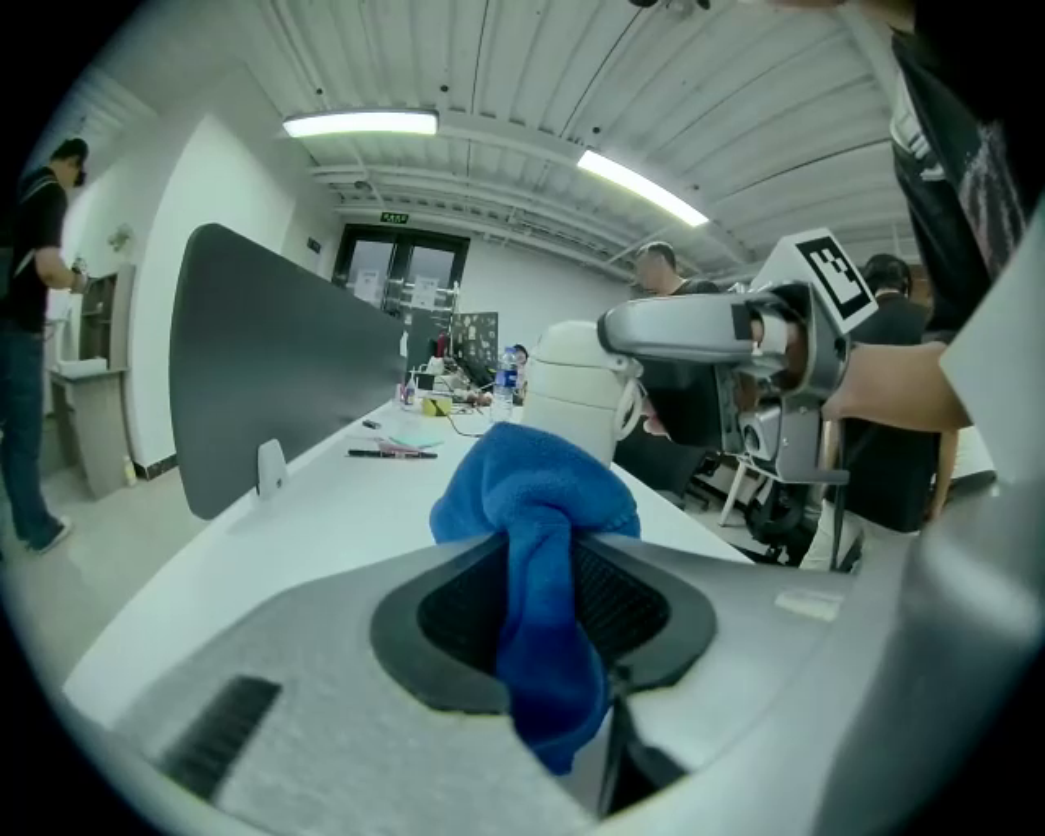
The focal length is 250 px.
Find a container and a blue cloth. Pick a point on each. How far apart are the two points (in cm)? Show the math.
Container: pixel (572, 384), depth: about 12.9 cm
Blue cloth: pixel (539, 508), depth: about 9.2 cm
Difference in the image plane: about 5.6 cm
Depth difference = 12.9 - 9.2 = 3.7 cm
Straight-line distance = sqrt(difference in the image plane^2 + depth difference^2) = sqrt(5.6^2 + 3.7^2) = 6.7 cm
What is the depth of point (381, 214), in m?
2.206
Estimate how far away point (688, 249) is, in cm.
255.5
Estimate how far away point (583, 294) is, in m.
3.709
